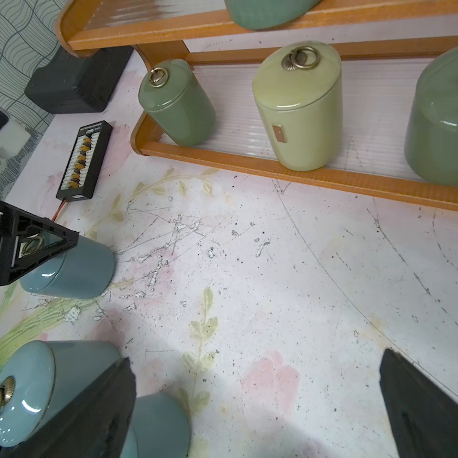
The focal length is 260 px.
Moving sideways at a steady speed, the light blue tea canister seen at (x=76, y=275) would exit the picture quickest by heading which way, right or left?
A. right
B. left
B
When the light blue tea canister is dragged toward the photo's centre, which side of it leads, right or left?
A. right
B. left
A
